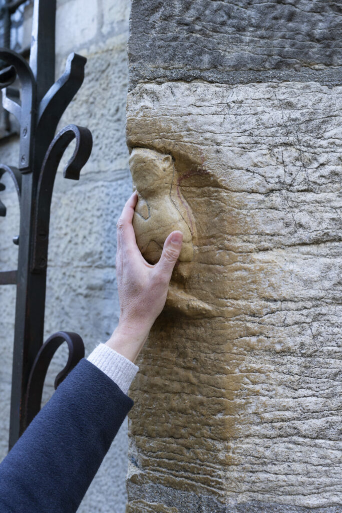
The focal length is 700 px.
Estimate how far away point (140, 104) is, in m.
0.847
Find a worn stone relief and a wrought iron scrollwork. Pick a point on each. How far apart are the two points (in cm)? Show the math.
Worn stone relief: pixel (163, 221), depth ≈ 83.3 cm
Wrought iron scrollwork: pixel (48, 184), depth ≈ 107.0 cm
Difference across the image ≈ 19.1 cm
Depth difference = 107.0 − 83.3 = 23.7 cm
Straight-line distance = √(difference across the image² + depth difference²) = √(19.1² + 23.7²) = 30.4 cm
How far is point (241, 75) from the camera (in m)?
0.845
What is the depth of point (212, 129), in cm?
83.6
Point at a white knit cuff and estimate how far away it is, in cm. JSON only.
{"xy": [113, 365], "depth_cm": 81.7}
